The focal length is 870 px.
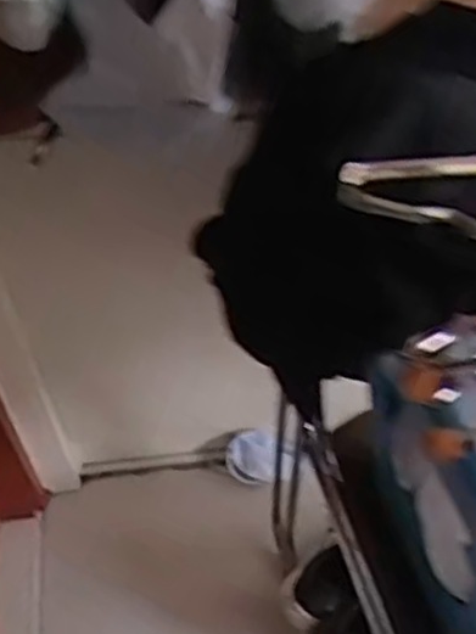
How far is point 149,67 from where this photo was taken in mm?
857

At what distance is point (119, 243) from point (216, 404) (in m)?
0.377

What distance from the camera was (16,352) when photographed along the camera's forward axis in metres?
1.302

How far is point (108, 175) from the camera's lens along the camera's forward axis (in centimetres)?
106.5

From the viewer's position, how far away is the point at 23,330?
127.2 centimetres

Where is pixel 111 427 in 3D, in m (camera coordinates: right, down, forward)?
(-0.212, 0.187, 1.460)

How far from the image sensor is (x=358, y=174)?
0.541m

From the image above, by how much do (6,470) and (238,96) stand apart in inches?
28.47

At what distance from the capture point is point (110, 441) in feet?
4.826

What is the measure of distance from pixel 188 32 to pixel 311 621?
792mm

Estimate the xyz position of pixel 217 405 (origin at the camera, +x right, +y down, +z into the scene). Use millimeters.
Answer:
(-35, 151, 1461)

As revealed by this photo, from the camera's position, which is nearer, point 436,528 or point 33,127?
point 436,528

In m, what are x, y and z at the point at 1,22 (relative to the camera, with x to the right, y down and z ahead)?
(-0.207, -0.255, 0.814)

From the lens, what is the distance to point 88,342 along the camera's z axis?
133.3 centimetres

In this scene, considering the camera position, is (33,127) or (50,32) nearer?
(50,32)

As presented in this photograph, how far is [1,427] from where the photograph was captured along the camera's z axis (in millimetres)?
1294

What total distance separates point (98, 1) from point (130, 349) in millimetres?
635

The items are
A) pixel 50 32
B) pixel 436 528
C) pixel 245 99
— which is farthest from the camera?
pixel 245 99

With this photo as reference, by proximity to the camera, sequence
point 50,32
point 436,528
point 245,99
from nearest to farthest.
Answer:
point 436,528 < point 50,32 < point 245,99

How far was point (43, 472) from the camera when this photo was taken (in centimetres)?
146.3

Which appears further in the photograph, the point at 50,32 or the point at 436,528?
the point at 50,32

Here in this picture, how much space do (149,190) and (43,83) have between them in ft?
0.798

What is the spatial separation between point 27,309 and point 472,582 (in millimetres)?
774
